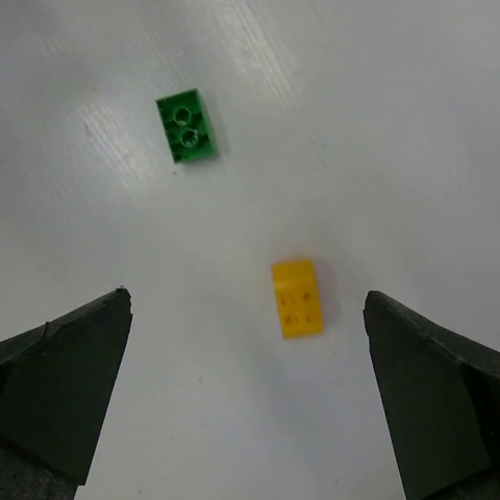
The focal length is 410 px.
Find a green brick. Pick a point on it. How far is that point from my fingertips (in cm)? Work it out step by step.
Where the fingertips would meet: at (245, 298), depth ≈ 14.9 cm
Green brick: at (188, 128), depth ≈ 30.1 cm
Forward = object depth - fingertip depth = 30.1 - 14.9 = 15.2 cm
Right of the fingertips ≈ -4.8 cm
Down from the fingertips ≈ -10.6 cm
Total distance = √(forward² + right² + down²) = √(15.2² + (-4.8)² + (-10.6)²) = 19.1 cm
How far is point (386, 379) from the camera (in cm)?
12.2
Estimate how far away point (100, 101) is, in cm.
31.6
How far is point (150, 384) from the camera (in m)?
0.370
